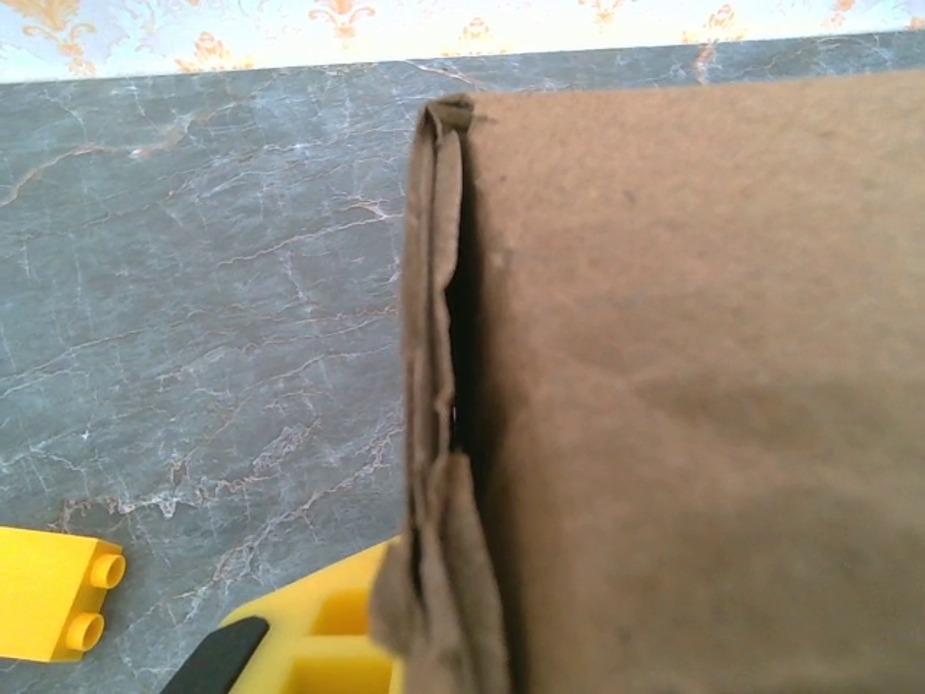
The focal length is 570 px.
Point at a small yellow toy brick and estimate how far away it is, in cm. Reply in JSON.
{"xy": [51, 590], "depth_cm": 15.6}
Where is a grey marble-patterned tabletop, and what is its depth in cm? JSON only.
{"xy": [218, 289], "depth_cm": 22.2}
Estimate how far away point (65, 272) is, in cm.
22.5
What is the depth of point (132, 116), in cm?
26.8
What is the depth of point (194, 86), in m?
0.28
